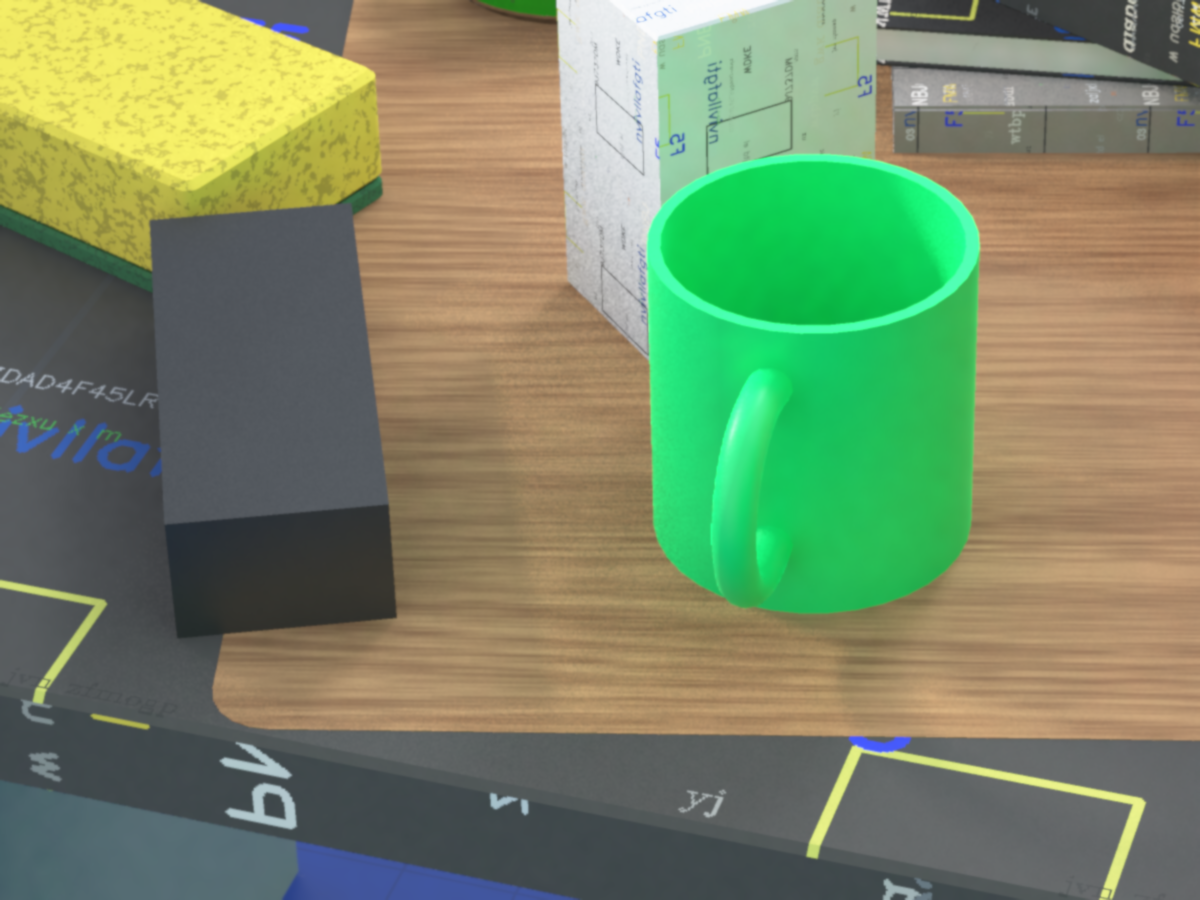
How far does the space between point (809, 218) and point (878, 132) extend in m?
0.156

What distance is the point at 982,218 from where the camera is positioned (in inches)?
42.66

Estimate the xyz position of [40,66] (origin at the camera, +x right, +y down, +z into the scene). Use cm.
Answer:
(-14.7, -10.1, 108.4)

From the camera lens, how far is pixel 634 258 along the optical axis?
1.021 m

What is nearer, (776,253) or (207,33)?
(776,253)

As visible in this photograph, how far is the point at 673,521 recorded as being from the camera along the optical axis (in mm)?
956

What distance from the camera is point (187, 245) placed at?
40.26 inches

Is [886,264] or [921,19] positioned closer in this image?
[886,264]

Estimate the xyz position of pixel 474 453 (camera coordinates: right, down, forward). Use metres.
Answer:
(-0.031, 0.001, 1.003)

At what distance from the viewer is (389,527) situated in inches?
36.81

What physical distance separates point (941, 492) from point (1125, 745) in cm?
7.7

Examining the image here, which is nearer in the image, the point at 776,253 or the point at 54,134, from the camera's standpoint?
the point at 776,253

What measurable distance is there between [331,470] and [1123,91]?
11.01 inches

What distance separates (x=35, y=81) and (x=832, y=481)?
0.272 meters

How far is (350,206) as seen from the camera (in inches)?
40.76

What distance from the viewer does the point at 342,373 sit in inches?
38.37

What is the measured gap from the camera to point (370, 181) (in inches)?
43.13

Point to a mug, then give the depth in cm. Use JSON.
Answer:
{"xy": [812, 408], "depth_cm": 91.4}
